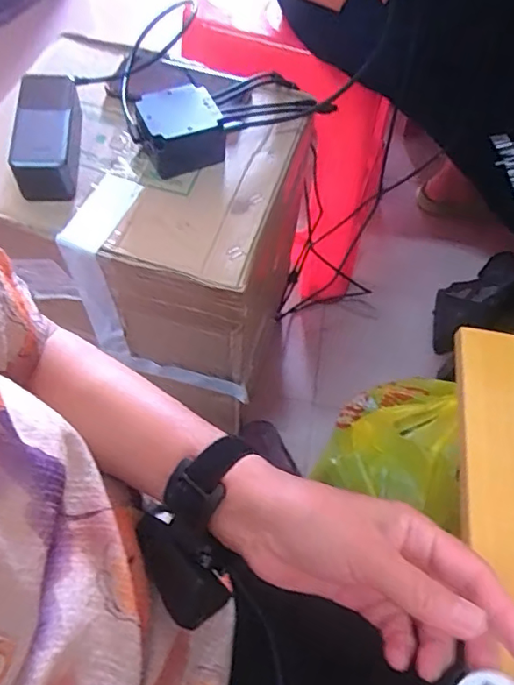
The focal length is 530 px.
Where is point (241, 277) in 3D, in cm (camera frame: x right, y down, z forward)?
(-1.5, -6.3, 51.3)

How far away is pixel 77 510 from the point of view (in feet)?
1.010

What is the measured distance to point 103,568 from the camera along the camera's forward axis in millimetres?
296

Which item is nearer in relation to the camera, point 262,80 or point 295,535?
point 295,535

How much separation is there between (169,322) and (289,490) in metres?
0.360

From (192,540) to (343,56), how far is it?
0.604m

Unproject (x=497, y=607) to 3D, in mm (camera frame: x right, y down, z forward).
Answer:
(117, 129, 261)

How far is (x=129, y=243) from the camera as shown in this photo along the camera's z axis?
522 millimetres

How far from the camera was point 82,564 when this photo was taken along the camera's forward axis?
0.968 ft

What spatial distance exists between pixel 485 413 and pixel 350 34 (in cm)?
46.0

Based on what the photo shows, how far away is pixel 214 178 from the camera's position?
574 millimetres

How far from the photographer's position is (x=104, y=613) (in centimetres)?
28.8

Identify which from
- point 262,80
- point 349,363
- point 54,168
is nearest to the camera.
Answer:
point 54,168

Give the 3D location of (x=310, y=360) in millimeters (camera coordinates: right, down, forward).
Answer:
(100, 34, 1009)

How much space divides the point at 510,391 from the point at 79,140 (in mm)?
492

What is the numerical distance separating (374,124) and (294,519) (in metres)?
0.656

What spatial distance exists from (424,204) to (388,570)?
41.10 inches

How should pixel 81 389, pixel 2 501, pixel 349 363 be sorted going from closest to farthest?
1. pixel 2 501
2. pixel 81 389
3. pixel 349 363

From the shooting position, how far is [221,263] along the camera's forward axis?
0.516 m

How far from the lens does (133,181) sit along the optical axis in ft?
1.824

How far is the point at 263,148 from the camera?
23.20 inches

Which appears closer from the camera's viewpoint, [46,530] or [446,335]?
[46,530]

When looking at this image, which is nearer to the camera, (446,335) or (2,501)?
(2,501)
